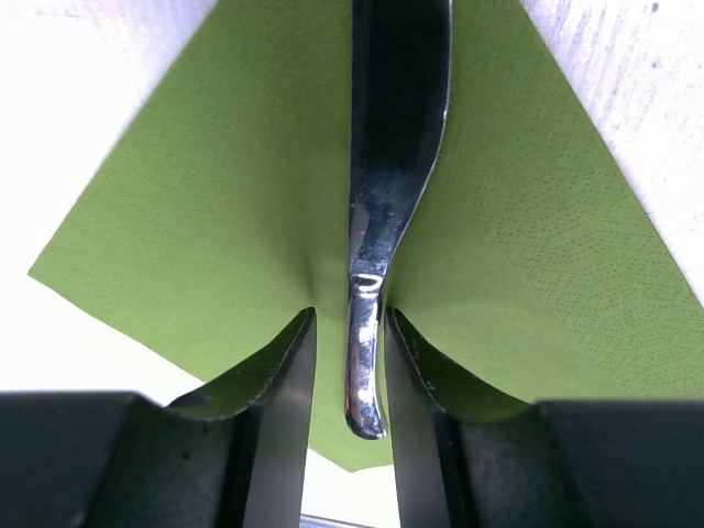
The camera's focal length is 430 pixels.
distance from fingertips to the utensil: 3.5 inches
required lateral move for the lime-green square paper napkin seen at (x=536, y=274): right
